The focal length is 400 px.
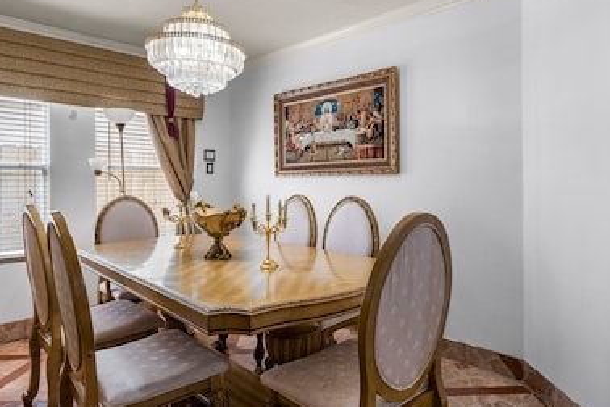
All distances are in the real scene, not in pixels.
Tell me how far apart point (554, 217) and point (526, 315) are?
66cm

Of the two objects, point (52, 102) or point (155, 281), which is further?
point (52, 102)

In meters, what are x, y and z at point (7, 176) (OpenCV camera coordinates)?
(-2.27, -0.22, 3.30)

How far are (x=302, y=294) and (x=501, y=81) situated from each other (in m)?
1.86

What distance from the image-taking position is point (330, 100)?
11.0 feet

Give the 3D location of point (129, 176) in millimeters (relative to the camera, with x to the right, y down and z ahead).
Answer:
(-1598, -263, 3868)

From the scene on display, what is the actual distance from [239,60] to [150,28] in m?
1.44

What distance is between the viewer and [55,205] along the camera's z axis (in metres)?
3.45

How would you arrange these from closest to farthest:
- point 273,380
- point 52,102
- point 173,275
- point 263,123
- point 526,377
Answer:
point 273,380, point 173,275, point 526,377, point 52,102, point 263,123

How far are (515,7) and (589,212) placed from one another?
1.35 meters

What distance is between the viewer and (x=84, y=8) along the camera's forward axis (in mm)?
2930

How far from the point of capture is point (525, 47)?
2239 mm

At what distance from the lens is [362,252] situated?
256 centimetres

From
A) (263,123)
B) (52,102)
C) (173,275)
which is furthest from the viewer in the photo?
(263,123)

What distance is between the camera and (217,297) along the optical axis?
147 cm

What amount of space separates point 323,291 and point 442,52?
1.99 metres

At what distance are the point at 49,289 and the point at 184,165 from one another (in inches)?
99.8

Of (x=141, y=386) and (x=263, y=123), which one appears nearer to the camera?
(x=141, y=386)

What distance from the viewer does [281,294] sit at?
4.88 feet

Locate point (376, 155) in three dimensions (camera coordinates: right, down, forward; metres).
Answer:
(0.57, -0.38, 3.05)

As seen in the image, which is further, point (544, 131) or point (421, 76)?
point (421, 76)

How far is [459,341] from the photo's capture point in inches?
107

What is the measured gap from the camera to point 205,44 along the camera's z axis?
84.2 inches
